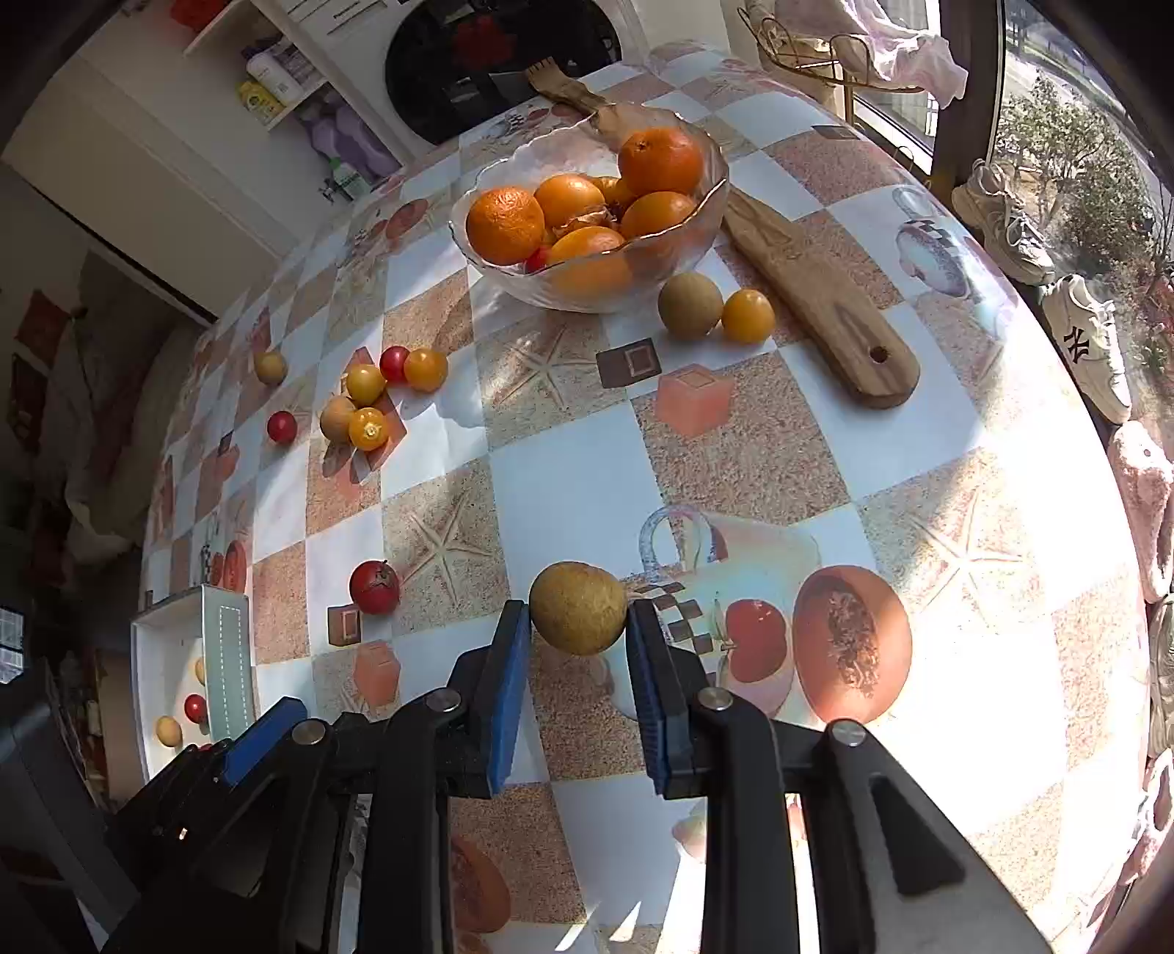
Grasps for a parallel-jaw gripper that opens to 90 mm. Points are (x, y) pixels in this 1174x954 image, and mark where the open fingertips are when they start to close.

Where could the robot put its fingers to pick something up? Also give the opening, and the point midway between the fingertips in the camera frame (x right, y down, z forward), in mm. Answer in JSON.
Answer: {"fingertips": [[404, 407], [459, 341]], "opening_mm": 43, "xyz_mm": [-72, -63, 211]}

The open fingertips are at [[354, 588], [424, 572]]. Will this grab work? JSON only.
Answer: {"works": true}

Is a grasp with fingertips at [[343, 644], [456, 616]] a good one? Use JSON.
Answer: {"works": false, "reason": "slips"}

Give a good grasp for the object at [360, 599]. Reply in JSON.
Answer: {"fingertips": [[380, 640], [395, 540]]}

